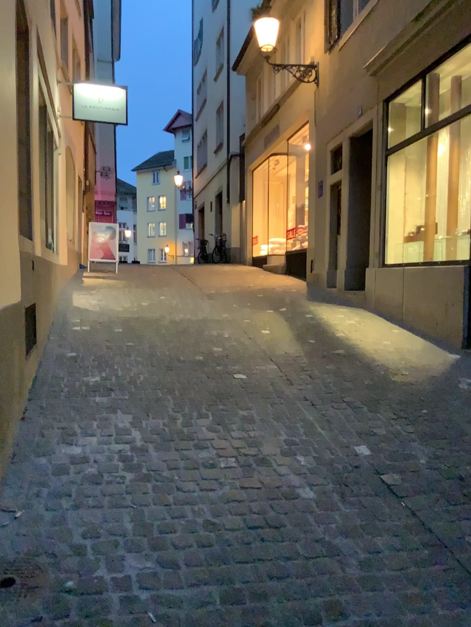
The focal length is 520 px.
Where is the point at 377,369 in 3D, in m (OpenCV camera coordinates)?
(1.23, 0.55, 4.47)

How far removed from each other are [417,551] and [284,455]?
0.90 metres

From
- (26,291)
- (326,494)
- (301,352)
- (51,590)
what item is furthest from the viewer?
(301,352)

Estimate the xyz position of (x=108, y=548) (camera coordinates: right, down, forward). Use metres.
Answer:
(-0.48, 0.93, 1.98)

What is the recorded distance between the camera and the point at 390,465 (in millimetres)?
2824

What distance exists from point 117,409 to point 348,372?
202 cm

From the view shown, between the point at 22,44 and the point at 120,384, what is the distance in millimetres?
2271

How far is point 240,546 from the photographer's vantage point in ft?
6.72

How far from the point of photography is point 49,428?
302 centimetres

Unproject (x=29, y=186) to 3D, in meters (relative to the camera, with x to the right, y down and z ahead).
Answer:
(-1.31, -0.77, 3.32)

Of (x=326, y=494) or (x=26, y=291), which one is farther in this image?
(x=26, y=291)

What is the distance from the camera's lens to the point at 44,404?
3373 mm

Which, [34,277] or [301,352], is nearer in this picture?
[34,277]

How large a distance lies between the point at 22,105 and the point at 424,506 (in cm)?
300

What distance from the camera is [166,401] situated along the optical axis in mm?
3545

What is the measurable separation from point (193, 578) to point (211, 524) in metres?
0.34

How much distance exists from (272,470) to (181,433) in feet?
2.07

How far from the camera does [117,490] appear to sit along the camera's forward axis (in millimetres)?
2410

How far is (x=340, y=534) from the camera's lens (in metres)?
2.19

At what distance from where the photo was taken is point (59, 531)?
2072 mm

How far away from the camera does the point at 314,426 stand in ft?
10.8

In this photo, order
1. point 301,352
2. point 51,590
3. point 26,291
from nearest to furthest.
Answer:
1. point 51,590
2. point 26,291
3. point 301,352

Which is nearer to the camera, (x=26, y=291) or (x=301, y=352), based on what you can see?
(x=26, y=291)
